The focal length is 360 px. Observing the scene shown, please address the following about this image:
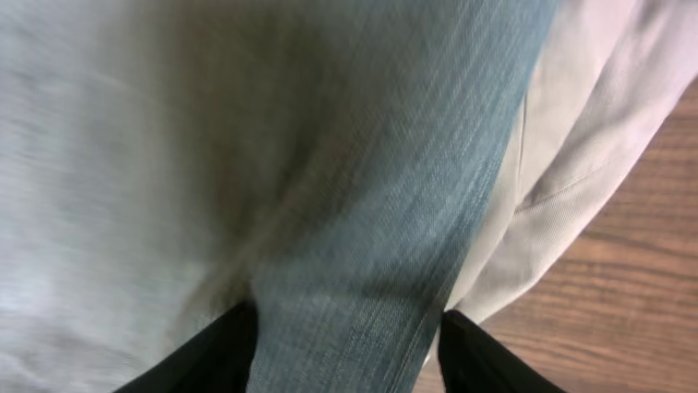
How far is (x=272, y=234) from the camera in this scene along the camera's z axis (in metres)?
0.105

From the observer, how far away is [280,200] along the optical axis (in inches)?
4.09

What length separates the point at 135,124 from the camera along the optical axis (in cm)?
9.7

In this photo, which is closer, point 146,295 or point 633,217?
point 146,295

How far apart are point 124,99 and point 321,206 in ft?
0.194

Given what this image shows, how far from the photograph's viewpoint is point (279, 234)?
0.104 metres

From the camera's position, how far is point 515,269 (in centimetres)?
11.6

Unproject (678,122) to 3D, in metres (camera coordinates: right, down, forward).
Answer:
(0.115, -0.026, 0.122)

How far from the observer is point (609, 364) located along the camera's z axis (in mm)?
157

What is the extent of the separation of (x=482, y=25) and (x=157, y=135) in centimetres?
9.1

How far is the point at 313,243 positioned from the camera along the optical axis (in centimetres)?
10.2

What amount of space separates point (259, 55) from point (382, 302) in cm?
7.9

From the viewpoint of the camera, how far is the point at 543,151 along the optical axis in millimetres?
104

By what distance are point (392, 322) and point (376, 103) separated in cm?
6.6

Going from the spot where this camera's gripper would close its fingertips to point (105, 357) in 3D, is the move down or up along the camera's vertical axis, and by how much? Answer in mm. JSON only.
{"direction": "down", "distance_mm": 22}

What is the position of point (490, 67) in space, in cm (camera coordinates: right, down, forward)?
(3.6, -3.4, 9.2)

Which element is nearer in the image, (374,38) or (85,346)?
(374,38)

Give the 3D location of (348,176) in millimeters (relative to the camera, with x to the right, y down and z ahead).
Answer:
(-1, -6, 99)

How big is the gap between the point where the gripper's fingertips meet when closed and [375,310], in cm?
1.6

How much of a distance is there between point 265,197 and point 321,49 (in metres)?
0.044

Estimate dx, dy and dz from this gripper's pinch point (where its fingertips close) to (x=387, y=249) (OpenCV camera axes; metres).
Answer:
(0.012, -0.019, 0.008)

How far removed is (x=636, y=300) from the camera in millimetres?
146

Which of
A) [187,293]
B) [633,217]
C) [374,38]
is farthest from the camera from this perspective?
[633,217]

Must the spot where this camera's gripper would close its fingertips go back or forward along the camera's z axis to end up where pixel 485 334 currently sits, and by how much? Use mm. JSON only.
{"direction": "back", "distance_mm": 18}

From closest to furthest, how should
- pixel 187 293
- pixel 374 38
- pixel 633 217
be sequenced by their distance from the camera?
1. pixel 374 38
2. pixel 187 293
3. pixel 633 217

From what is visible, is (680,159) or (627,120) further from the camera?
(680,159)
